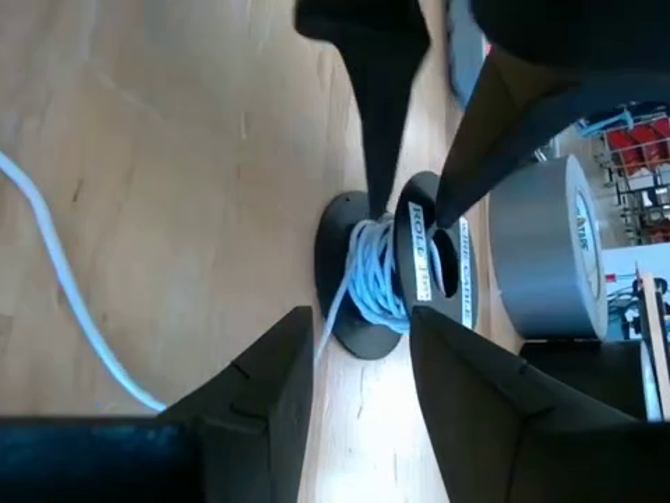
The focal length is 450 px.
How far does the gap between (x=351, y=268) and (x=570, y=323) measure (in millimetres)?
215

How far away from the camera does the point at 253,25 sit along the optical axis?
0.16 m

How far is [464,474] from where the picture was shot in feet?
0.25

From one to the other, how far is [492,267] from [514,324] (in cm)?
4.9

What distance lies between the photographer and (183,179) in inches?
4.87

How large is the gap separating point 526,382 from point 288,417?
0.04 meters

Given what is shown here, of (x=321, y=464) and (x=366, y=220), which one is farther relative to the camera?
(x=366, y=220)

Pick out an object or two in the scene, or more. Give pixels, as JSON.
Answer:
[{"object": "white cord", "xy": [64, 266]}]

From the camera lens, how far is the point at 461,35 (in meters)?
0.30

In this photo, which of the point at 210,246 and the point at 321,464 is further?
the point at 321,464

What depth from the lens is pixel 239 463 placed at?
1.64 inches

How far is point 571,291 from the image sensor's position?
29.6 centimetres

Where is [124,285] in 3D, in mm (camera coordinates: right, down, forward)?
(-51, 8, 106)

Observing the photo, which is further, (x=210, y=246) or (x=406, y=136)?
(x=406, y=136)

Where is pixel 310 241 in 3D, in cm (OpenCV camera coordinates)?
(-0.9, -0.4, 16.5)

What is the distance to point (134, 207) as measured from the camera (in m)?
0.11

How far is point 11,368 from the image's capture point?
3.36 inches

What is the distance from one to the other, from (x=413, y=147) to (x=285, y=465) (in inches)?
8.16
